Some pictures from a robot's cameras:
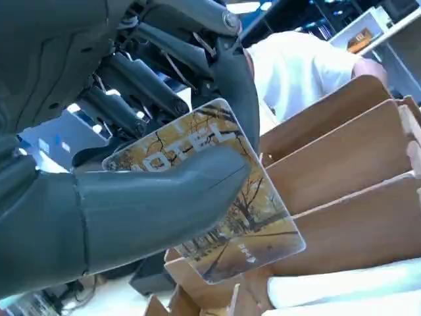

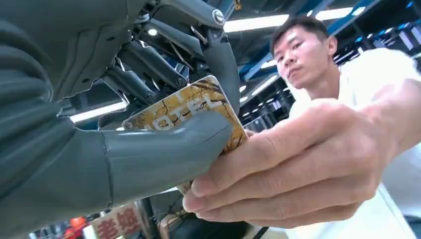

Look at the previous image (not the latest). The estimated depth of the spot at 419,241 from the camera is 11.8 cm.
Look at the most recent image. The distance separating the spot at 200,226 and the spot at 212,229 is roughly 3.9 cm.
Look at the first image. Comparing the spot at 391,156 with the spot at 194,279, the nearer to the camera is the spot at 391,156.
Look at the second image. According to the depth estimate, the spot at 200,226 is 62.8 cm from the camera.
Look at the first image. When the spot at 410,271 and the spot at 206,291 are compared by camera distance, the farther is the spot at 206,291.
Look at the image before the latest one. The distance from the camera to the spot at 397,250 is 12.4 cm.
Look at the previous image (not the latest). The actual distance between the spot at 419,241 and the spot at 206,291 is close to 15.3 cm.
